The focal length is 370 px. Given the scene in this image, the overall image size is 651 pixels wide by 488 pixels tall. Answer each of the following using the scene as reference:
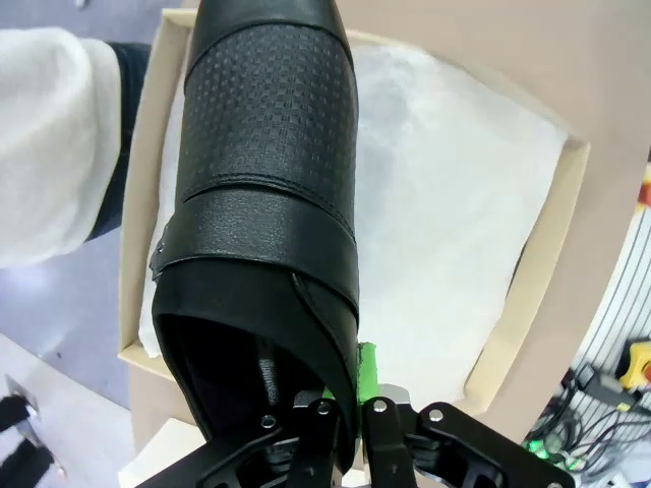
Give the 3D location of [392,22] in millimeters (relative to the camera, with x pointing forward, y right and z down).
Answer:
(323, 69, -237)

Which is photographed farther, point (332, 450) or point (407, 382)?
point (407, 382)

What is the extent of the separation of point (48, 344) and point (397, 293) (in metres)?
2.400

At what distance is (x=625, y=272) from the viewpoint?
482mm

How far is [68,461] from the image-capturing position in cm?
217.7

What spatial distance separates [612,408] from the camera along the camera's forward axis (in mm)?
527

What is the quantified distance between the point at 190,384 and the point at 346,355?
0.058 metres

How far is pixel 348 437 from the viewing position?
0.335 ft

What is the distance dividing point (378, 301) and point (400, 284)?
0.88 inches

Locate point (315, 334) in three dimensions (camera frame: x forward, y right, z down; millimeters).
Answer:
(98, -2, 22)

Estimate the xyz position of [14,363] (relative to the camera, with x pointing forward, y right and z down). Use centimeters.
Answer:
(190.8, -225.7, 80.0)

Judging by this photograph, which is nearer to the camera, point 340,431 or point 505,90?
point 340,431

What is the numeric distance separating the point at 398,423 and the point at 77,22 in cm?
190.0

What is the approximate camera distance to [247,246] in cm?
9.3

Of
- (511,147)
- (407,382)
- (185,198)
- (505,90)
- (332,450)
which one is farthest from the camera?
(407,382)

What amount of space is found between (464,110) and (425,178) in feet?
0.207

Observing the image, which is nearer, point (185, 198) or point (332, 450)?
point (332, 450)

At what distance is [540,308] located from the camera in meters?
0.393

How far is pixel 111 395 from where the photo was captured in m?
1.826

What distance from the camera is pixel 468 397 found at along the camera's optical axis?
1.356ft

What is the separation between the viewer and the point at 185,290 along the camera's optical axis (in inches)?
3.59

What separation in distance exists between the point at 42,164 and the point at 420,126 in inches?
15.39

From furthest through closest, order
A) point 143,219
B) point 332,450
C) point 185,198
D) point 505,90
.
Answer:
point 143,219 > point 505,90 > point 185,198 > point 332,450
